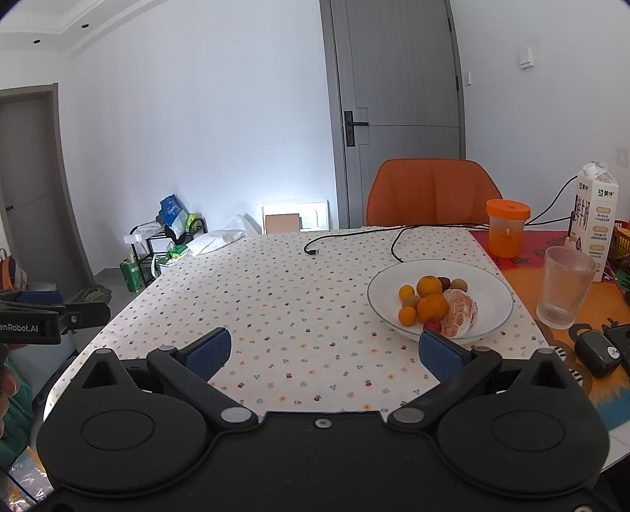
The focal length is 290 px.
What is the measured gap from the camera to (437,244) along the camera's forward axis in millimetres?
630

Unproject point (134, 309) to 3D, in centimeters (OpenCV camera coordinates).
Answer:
(-36.0, 9.3, 47.2)

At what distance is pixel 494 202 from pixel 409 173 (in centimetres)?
41.6

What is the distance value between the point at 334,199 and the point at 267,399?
178.8 centimetres

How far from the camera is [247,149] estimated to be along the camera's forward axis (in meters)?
1.879

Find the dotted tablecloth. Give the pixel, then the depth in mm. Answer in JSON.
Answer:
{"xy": [295, 299], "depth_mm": 475}

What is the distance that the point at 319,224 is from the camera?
202.9 centimetres

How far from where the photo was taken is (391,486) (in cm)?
3.7

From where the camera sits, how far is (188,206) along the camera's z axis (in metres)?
2.081

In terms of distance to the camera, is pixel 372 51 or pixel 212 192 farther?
pixel 212 192

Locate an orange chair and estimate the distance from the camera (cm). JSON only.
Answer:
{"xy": [430, 190], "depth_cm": 93.1}

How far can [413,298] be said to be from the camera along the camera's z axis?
39.3cm

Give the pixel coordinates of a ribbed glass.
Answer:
(565,287)

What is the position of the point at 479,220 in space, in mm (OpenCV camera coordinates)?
(513, -134, 871)

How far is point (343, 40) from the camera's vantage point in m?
1.510

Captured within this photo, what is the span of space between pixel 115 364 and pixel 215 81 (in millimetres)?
2183

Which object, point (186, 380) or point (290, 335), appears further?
point (290, 335)

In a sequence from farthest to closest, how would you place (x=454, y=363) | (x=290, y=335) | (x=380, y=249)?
(x=380, y=249) > (x=290, y=335) > (x=454, y=363)

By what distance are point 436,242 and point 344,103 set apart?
1.435m

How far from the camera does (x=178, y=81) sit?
1685mm

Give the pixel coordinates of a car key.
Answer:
(598,352)

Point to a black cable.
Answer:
[352, 233]

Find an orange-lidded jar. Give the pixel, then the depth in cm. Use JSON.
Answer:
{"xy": [506, 226], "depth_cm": 51.7}
